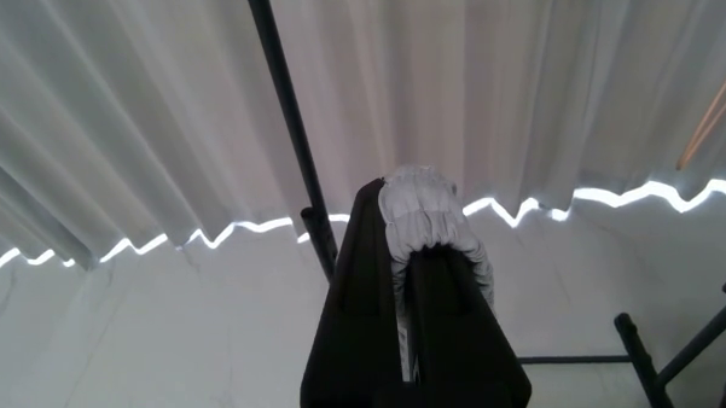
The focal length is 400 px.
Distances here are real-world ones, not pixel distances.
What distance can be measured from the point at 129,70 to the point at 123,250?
0.841 m

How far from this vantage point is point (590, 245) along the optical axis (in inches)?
52.79

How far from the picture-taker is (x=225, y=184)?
1.447 metres

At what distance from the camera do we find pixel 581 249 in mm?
1339

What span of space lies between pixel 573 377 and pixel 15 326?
191.4 centimetres

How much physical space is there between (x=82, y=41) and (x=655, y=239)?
6.065 ft

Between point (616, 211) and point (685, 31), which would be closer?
point (685, 31)

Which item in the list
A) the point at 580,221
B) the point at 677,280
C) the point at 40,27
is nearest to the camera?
the point at 40,27

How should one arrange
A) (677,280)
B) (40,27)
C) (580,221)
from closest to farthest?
(40,27) < (677,280) < (580,221)

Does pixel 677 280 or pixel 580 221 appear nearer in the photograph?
pixel 677 280

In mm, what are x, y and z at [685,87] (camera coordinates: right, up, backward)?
(942, 341, -1150)

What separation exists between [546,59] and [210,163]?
3.646ft

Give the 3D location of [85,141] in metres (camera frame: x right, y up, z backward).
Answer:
(-0.912, 0.204, -1.262)

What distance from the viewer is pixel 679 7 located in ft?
3.248

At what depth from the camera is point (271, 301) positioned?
1364mm

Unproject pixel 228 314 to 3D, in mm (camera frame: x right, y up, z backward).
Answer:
(-466, -386, -1354)

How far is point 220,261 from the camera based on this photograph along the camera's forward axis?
151.7cm

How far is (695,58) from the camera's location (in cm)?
108.6

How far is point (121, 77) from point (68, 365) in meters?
0.981

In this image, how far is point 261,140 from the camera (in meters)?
1.262

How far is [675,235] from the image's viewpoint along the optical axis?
131.8 centimetres

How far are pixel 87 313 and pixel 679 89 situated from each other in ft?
6.925

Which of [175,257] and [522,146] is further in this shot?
[175,257]
